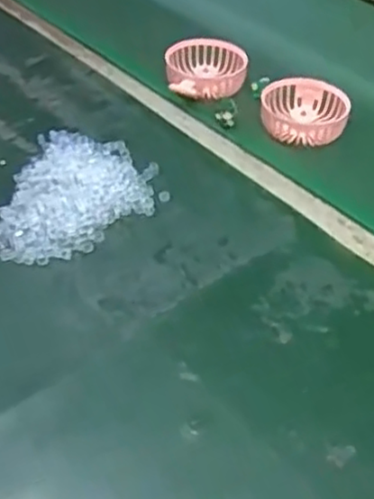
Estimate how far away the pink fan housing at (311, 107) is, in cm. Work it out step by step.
Edge pixels: (260, 112), (350, 112)
Real size ≈ 9.3 cm
Size in pixels = 350 - 260 = 90 px
Focal length ≈ 690 px
Depth = focal length × real size / size in pixels = 690 × 9.3 / 90 = 71.3 cm
